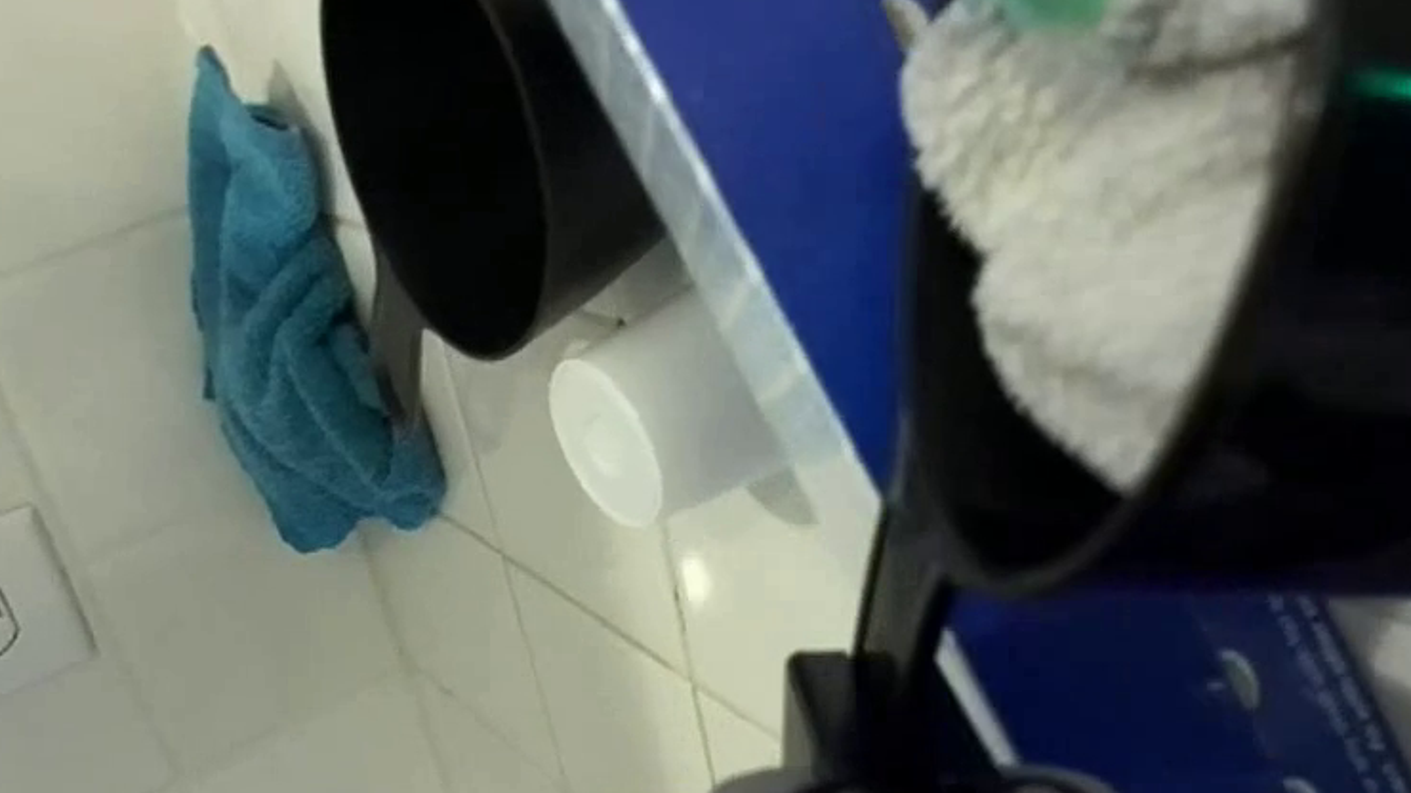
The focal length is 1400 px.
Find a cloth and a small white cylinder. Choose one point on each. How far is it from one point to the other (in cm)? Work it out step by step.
Cloth: at (336, 466), depth ≈ 52.9 cm
Small white cylinder: at (658, 424), depth ≈ 27.3 cm
Difference in the image plane ≈ 11.5 cm
Depth difference = 52.9 - 27.3 = 25.6 cm
Straight-line distance = √(difference in the image plane² + depth difference²) = √(11.5² + 25.6²) = 28.1 cm
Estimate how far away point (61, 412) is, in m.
0.546
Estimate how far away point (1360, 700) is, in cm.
20.6
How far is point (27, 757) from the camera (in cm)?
58.1
